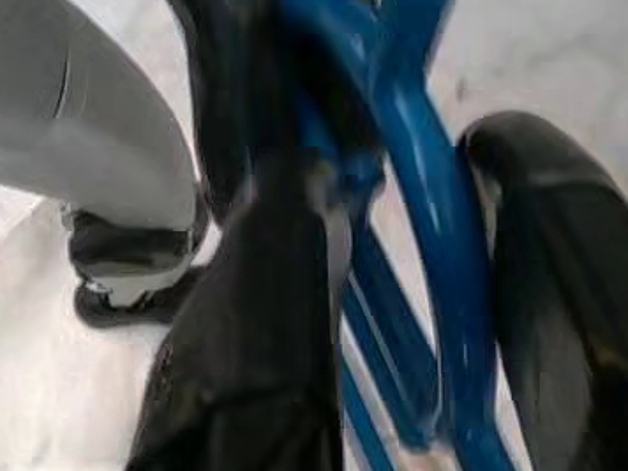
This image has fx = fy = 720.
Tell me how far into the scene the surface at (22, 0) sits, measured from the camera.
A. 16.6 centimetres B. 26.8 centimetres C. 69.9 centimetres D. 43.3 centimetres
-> B
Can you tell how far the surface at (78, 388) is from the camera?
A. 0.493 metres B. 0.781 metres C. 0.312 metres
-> B
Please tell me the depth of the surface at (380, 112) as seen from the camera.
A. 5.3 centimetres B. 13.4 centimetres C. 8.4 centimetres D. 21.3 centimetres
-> C
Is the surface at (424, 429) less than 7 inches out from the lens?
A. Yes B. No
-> A
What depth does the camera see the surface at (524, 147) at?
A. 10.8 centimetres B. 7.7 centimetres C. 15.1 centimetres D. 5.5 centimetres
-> B
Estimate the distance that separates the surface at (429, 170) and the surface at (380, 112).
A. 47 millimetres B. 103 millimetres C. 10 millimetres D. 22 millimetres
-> C
